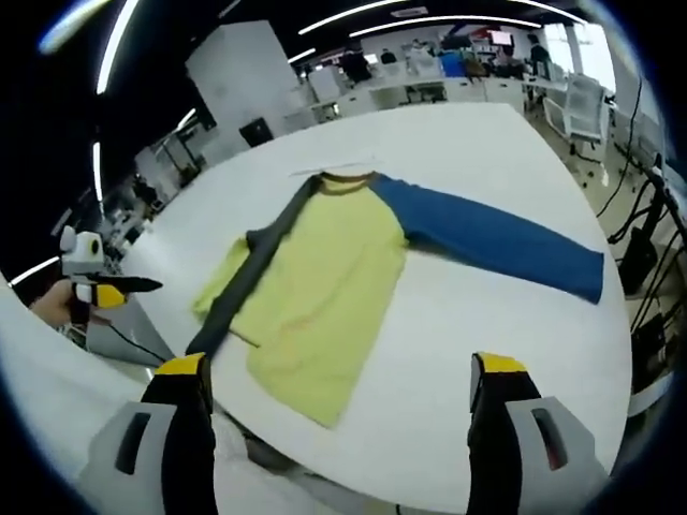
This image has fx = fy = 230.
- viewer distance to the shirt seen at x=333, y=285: 11.6 in.
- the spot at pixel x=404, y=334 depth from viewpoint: 8.7 in.
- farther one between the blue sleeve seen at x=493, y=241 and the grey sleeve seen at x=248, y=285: The grey sleeve.
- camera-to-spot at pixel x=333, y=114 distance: 117.3 in.
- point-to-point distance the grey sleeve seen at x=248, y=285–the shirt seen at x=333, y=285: 5.7 in.
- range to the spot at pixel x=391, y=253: 11.6 in.
